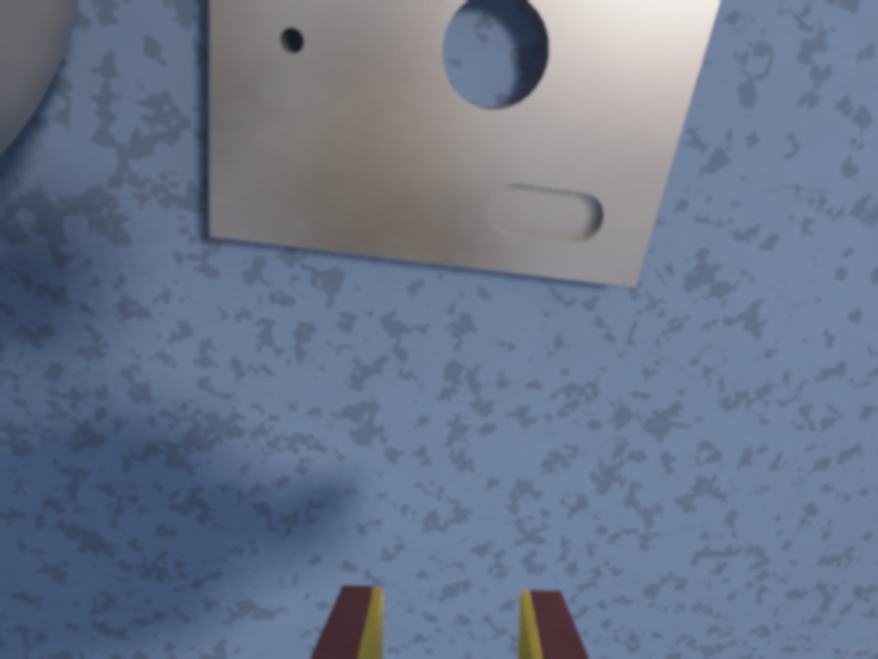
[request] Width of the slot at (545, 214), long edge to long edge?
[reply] 1.2 centimetres
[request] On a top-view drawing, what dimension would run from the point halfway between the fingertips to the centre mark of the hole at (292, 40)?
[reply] 9.8 centimetres
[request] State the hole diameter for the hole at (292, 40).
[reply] 0.5 centimetres
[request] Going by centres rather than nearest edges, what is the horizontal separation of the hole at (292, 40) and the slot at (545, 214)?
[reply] 6.7 centimetres
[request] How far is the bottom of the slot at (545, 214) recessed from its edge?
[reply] 0.4 centimetres
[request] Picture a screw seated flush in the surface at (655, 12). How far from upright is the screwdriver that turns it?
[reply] 0°
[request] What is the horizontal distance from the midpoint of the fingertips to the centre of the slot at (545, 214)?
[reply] 6.3 centimetres
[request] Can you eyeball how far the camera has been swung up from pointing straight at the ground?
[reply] 24°
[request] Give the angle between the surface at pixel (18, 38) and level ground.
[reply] 80°
